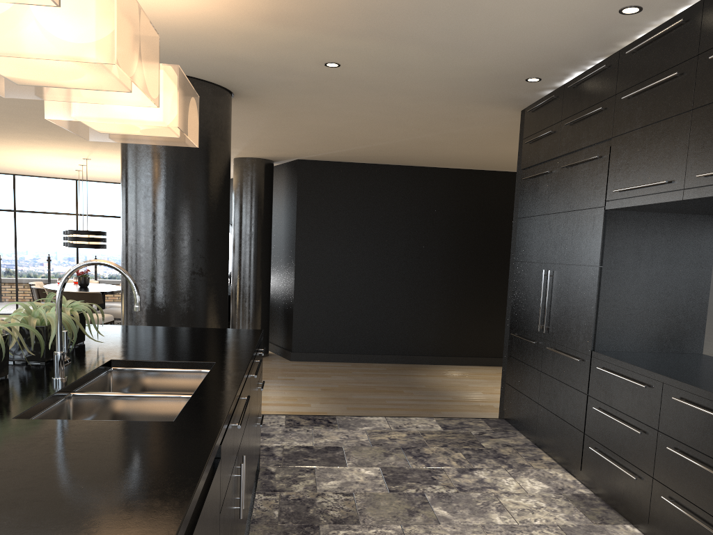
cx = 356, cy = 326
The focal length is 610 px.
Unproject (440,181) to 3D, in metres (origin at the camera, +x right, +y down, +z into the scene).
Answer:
(1.15, -1.98, 8.41)

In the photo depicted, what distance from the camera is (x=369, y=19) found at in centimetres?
316

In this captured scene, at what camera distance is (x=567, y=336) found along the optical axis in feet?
13.0

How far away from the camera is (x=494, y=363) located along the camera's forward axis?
878 centimetres

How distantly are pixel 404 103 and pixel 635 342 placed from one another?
8.50 feet

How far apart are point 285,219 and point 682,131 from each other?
20.8ft

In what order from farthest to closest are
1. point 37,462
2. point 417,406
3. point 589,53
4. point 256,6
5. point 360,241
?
point 360,241, point 417,406, point 589,53, point 256,6, point 37,462

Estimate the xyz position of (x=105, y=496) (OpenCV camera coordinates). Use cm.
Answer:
(-48, 32, 117)

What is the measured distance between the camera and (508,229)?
8.58 m

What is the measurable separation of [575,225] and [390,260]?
4693 millimetres

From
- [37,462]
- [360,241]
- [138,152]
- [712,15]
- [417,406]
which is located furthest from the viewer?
[360,241]

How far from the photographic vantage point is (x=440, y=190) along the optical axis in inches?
332

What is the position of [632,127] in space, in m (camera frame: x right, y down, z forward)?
(1.46, -1.05, 3.25)

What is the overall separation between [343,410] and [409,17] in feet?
12.4

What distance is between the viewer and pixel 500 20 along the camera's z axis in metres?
3.10

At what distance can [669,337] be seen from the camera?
3648mm

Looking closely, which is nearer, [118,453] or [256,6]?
[118,453]

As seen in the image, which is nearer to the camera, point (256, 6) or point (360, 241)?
point (256, 6)

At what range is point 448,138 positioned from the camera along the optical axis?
20.6ft

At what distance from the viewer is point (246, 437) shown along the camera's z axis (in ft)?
8.38

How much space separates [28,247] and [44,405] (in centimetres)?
1185

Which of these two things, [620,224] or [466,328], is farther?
[466,328]

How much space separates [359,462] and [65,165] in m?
8.59
